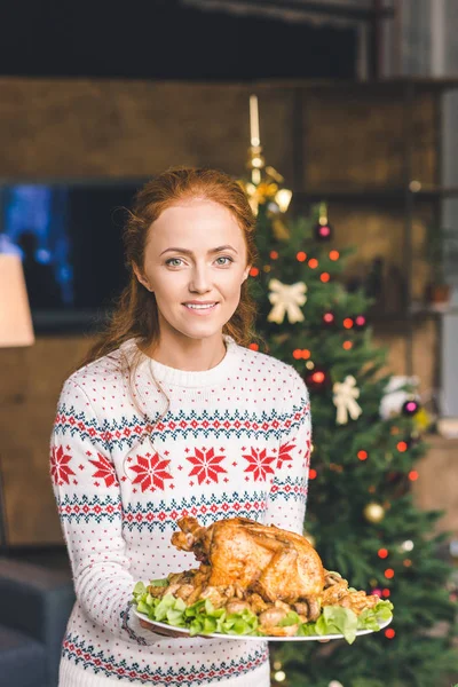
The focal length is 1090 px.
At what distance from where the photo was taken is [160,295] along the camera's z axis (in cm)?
152

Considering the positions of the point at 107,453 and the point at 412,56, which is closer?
the point at 107,453

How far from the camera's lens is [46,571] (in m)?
3.47

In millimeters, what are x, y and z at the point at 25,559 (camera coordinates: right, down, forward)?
(-1162, 1235, 6258)

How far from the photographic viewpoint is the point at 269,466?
62.8 inches

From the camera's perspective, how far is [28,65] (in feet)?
20.8

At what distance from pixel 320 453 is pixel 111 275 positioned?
3.29 metres

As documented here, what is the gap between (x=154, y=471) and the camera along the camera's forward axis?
1.52 m

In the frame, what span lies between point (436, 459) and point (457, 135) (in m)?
1.99

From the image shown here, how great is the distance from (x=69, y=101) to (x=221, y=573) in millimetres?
5247

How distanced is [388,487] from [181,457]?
2209mm

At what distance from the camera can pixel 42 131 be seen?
6.20 metres

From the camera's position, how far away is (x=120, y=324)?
1.68m

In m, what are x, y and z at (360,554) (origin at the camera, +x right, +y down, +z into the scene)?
(0.42, 0.67, 3.48)

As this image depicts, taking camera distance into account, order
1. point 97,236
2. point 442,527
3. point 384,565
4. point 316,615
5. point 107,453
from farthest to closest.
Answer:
1. point 97,236
2. point 442,527
3. point 384,565
4. point 107,453
5. point 316,615

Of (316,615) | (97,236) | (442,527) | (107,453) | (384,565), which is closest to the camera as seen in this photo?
(316,615)

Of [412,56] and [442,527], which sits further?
[412,56]

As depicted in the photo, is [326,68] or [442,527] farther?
[326,68]

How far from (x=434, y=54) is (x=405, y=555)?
152 inches

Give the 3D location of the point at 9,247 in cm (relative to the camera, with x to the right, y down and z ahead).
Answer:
(-128, -56, 638)

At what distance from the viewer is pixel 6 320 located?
4.41 metres

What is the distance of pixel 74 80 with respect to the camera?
623cm

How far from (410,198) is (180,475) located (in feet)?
14.7
